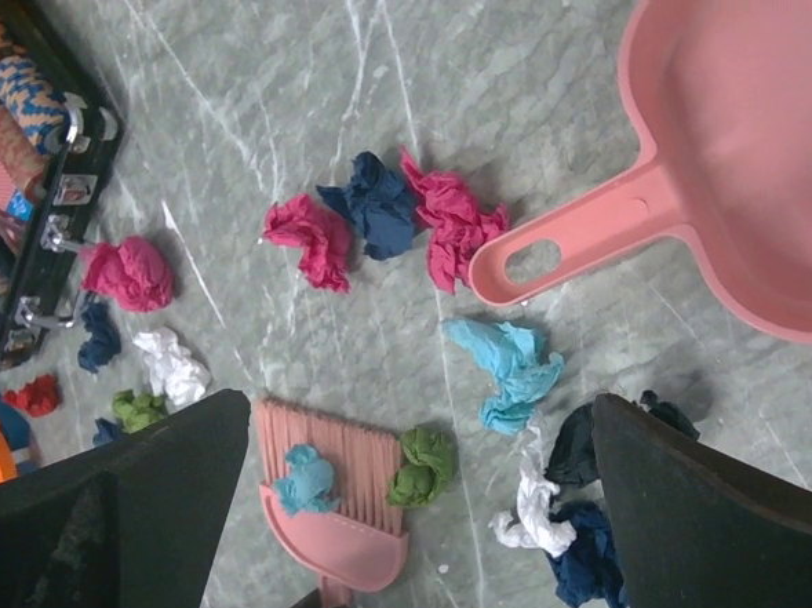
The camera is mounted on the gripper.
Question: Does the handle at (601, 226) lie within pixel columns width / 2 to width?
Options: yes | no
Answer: yes

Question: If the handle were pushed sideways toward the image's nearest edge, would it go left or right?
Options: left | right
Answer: right

